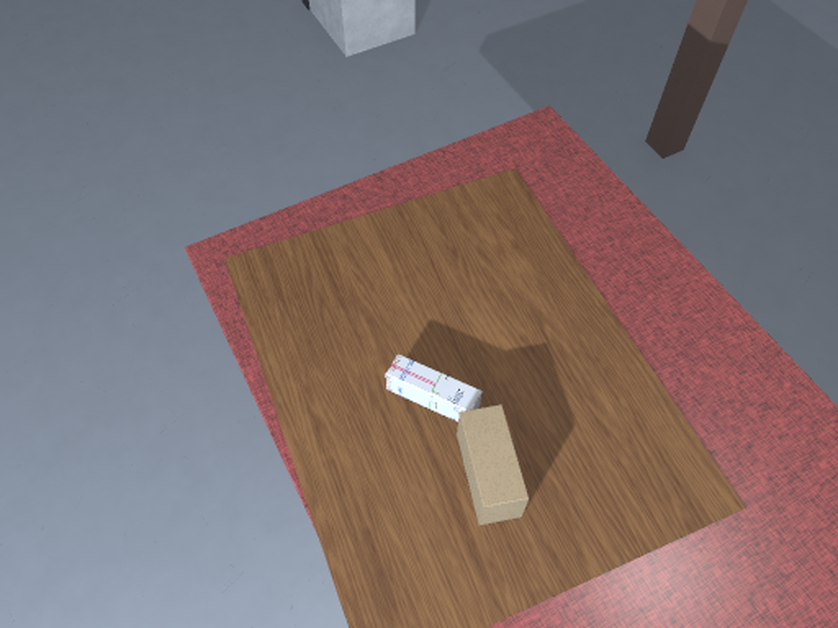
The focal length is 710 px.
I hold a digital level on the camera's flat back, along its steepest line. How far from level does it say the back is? about 33 deg
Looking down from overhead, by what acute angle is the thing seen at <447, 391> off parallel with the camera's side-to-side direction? about 27 deg
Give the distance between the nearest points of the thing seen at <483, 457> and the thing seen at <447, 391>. about 6 mm
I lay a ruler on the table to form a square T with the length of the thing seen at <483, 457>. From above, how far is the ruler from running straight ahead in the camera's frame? about 79 deg
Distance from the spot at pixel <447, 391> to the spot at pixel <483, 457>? about 89 mm
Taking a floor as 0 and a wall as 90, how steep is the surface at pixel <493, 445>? about 0 deg
